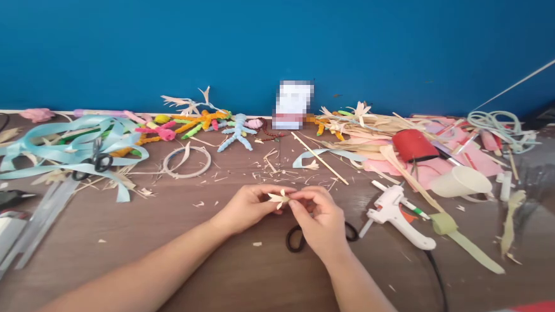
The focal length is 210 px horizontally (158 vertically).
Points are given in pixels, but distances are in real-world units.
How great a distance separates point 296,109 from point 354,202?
278mm

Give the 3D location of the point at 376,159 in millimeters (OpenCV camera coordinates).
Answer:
(226, 6, 485)

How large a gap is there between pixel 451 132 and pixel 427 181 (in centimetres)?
24.1

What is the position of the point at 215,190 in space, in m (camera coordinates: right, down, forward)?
(-0.113, 0.080, 0.384)

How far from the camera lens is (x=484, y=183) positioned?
1.376ft

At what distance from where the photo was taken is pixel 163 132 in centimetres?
40.8

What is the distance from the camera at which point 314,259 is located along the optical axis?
0.331m

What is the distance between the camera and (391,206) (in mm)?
399

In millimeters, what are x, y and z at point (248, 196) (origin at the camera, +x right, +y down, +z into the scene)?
(-43, 76, 312)

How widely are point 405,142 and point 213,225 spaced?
44.6 centimetres

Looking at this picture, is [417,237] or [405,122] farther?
[405,122]

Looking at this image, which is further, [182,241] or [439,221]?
[439,221]

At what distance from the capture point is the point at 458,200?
46.7cm

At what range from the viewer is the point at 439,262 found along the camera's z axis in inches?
15.43

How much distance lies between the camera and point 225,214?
0.302m

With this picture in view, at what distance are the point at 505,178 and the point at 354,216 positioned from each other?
16.80 inches

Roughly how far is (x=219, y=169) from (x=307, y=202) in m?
0.183

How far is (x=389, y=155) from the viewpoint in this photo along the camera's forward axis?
1.597 ft

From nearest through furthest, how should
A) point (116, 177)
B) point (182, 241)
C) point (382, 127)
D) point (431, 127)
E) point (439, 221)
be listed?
point (182, 241)
point (116, 177)
point (439, 221)
point (382, 127)
point (431, 127)

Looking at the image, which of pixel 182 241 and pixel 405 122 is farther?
pixel 405 122

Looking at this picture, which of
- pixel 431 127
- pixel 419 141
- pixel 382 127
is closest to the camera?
pixel 419 141

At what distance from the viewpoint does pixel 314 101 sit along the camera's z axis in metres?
0.477

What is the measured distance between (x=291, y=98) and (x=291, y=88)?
31 mm
